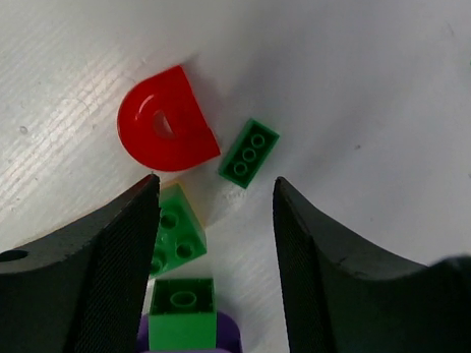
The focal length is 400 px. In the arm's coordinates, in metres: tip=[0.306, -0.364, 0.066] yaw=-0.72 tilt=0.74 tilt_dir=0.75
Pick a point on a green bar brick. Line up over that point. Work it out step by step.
Green bar brick: pixel (248, 153)
Where the gripper would land: (210, 157)
Offset right in the image ≈ 0.019 m
Offset up in the image ≈ 0.002 m
Image right, in the arm's axes = (cos(yaw), sin(yaw)) = (cos(-0.72), sin(-0.72)) = (0.752, -0.659)
Image up, in the arm's axes = (-sin(yaw), cos(yaw)) = (0.659, 0.752)
Move = offset right × image right + offset up × image up = 0.019 × (0.752, -0.659) + 0.002 × (0.659, 0.752) = (0.016, -0.011) m
New position = tip + move = (0.306, -0.364) + (0.016, -0.011) = (0.322, -0.375) m
Length of the move = √(0.016² + (-0.011)²) = 0.019 m
Lined up before moving (within 0.02 m)? 0.019 < 0.02, so yes
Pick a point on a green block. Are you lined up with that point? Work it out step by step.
Green block: pixel (181, 310)
Where the gripper would land: (210, 157)
Offset right in the image ≈ -0.015 m
Offset up in the image ≈ -0.073 m
Image right, in the arm's axes = (cos(yaw), sin(yaw)) = (cos(-0.72), sin(-0.72)) = (0.752, -0.659)
Image up, in the arm's axes = (-sin(yaw), cos(yaw)) = (0.659, 0.752)
Move = offset right × image right + offset up × image up = -0.015 × (0.752, -0.659) + (-0.073) × (0.659, 0.752) = (-0.059, -0.045) m
New position = tip + move = (0.306, -0.364) + (-0.059, -0.045) = (0.247, -0.409) m
Length of the move = √((-0.059)² + (-0.045)²) = 0.074 m
Lined up (within 0.02 m)? 0.074 ≥ 0.02, so no
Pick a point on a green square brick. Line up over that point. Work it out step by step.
Green square brick: pixel (177, 234)
Where the gripper would land: (210, 157)
Offset right in the image ≈ -0.016 m
Offset up in the image ≈ -0.032 m
Image right, in the arm's axes = (cos(yaw), sin(yaw)) = (cos(-0.72), sin(-0.72)) = (0.752, -0.659)
Image up, in the arm's axes = (-sin(yaw), cos(yaw)) = (0.659, 0.752)
Move = offset right × image right + offset up × image up = -0.016 × (0.752, -0.659) + (-0.032) × (0.659, 0.752) = (-0.033, -0.014) m
New position = tip + move = (0.306, -0.364) + (-0.033, -0.014) = (0.273, -0.378) m
Length of the move = √((-0.033)² + (-0.014)²) = 0.036 m
Lined up before moving (within 0.02 m)? 0.036 ≥ 0.02, so no
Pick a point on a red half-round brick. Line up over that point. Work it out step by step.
Red half-round brick: pixel (166, 120)
Where the gripper would land: (210, 157)
Offset right in the image ≈ -0.021 m
Offset up in the image ≈ 0.018 m
Image right, in the arm's axes = (cos(yaw), sin(yaw)) = (cos(-0.72), sin(-0.72)) = (0.752, -0.659)
Image up, in the arm's axes = (-sin(yaw), cos(yaw)) = (0.659, 0.752)
Move = offset right × image right + offset up × image up = -0.021 × (0.752, -0.659) + 0.018 × (0.659, 0.752) = (-0.004, 0.027) m
New position = tip + move = (0.306, -0.364) + (-0.004, 0.027) = (0.302, -0.337) m
Length of the move = √((-0.004)² + 0.027²) = 0.027 m
Lined up before moving (within 0.02 m)? 0.027 ≥ 0.02, so no
